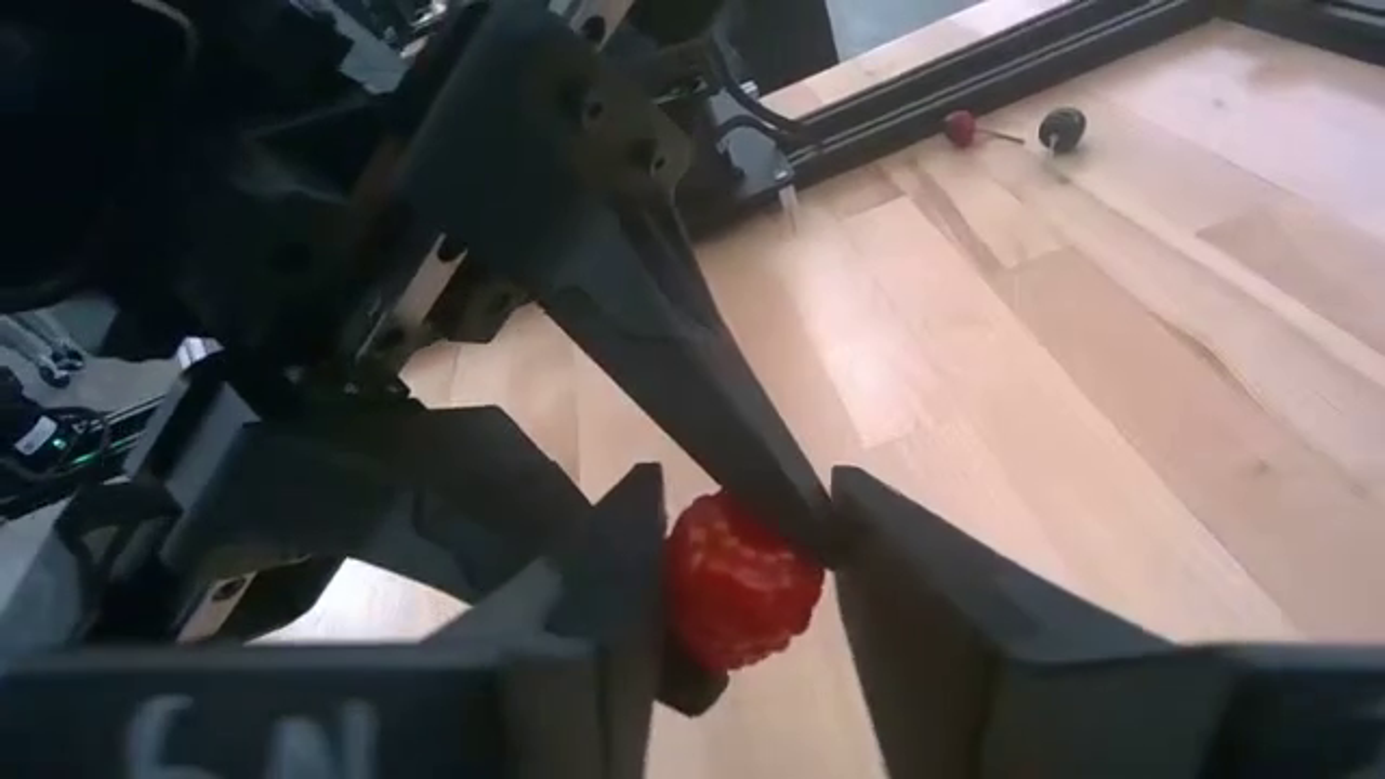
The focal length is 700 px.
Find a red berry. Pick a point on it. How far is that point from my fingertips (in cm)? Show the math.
Where the fingertips would meet: pixel (762, 505), depth ≈ 10.9 cm
Red berry: pixel (741, 583), depth ≈ 9.4 cm
Ahead = object depth - fingertip depth = 9.4 - 10.9 = -1.5 cm
Right of the fingertips ≈ -0.4 cm
Down from the fingertips ≈ 0.8 cm
Total distance = √(ahead² + right² + down²) = √((-1.5)² + (-0.4)² + 0.8²) = 1.7 cm
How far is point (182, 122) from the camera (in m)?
0.095
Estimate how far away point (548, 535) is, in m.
0.111
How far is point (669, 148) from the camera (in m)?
0.125
